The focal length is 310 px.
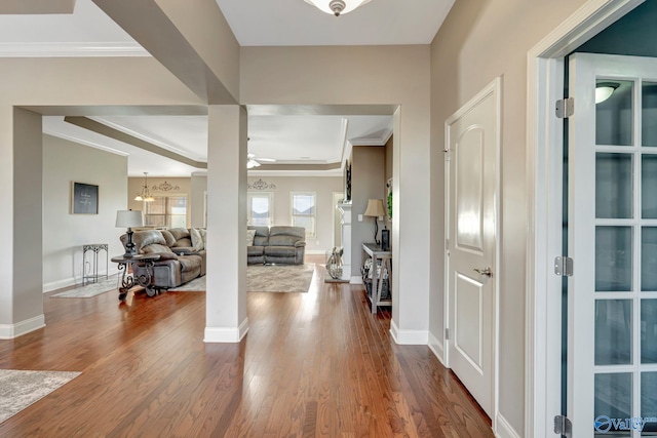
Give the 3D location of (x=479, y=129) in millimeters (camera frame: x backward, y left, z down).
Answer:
(-2123, -1032, -608)

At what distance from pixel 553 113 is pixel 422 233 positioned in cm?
179

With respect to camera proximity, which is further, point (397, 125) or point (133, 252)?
point (133, 252)

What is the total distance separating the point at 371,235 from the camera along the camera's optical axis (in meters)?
5.94

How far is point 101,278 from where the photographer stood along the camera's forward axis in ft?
20.6

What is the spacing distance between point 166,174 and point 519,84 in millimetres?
11306

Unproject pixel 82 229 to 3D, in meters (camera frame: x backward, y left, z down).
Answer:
(-6.00, 4.74, 0.20)

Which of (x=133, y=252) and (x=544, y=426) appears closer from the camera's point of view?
(x=544, y=426)

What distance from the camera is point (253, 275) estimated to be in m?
6.76

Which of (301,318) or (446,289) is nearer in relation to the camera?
(446,289)

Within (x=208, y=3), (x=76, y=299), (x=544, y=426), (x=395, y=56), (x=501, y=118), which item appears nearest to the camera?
(x=544, y=426)

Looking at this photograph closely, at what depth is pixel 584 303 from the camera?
147cm

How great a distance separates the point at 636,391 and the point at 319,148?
6775mm

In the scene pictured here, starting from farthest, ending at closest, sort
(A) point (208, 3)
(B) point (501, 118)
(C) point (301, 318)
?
(C) point (301, 318) → (A) point (208, 3) → (B) point (501, 118)

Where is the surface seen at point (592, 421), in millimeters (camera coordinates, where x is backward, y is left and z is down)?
(-1473, -1249, 956)

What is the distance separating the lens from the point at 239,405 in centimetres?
212

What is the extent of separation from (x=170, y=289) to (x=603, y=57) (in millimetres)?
5990

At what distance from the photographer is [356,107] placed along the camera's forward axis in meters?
3.21

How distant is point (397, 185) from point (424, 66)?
1.23 metres

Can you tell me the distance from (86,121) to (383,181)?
5111 mm

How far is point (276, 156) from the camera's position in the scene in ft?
28.2

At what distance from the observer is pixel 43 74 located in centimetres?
323

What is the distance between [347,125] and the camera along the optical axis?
5.12 meters
